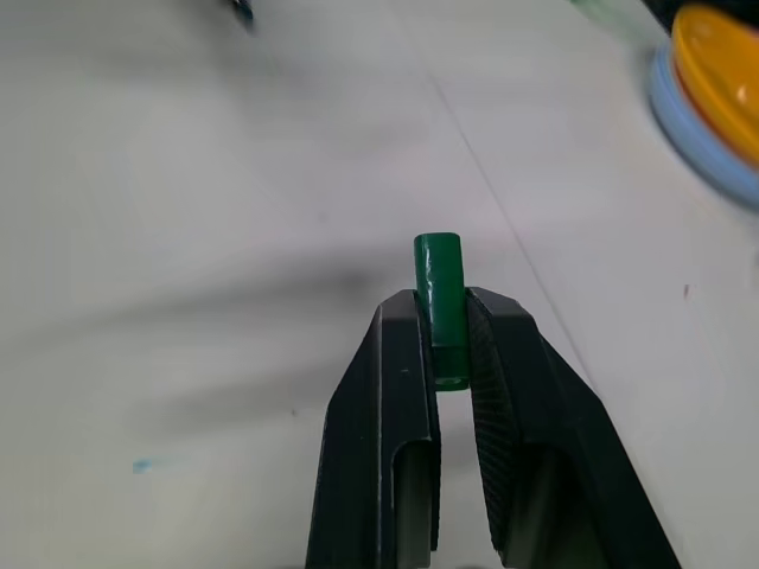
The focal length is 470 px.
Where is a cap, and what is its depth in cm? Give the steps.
Location: (439, 296)
Edge pixels: (435, 232), (451, 390)
Apparent size = √((451 − 435)² + (390 − 232)²) = 159 px
Actual size ≈ 3.4 cm
Distance from the camera = focal length × actual size ÷ apparent size = 470 × 3.4 ÷ 159 = 10.1 cm
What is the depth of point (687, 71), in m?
0.362
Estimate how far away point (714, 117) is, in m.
0.352
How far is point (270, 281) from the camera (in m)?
0.197
